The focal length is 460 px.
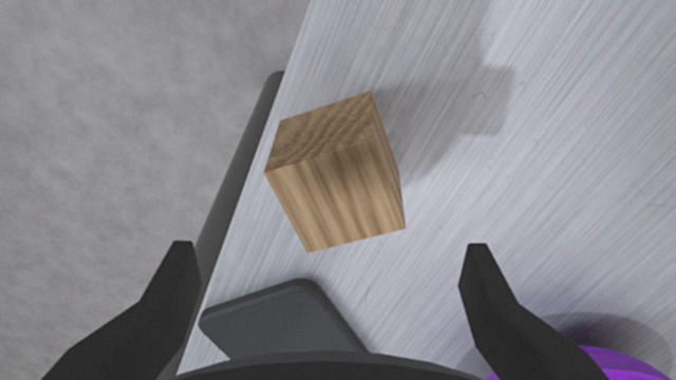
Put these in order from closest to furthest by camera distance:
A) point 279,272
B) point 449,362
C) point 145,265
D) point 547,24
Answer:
point 547,24 < point 279,272 < point 449,362 < point 145,265

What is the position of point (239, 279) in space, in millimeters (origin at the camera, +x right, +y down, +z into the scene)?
(-48, 43, 224)

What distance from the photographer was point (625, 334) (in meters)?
0.236

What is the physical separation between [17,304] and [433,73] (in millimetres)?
1988

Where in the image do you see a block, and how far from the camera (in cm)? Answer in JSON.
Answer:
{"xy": [336, 174], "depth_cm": 14.3}

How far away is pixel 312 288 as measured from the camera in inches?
8.52

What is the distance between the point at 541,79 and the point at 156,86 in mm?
1149

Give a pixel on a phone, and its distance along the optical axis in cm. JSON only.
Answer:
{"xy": [279, 322], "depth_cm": 22.9}

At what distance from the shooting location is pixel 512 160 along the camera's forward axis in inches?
7.05

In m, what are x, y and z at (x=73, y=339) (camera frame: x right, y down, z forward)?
(-1.027, 0.580, 1.786)

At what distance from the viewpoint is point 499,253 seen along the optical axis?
20.7 centimetres

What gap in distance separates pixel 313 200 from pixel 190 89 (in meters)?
1.102

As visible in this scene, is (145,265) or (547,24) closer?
(547,24)

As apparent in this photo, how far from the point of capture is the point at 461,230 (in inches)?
7.89

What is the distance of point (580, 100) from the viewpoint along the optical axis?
0.164 meters

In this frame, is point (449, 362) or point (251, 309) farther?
point (449, 362)

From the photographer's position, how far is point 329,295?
228 mm

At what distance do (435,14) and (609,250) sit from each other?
0.134 metres

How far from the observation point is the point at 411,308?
0.231 metres
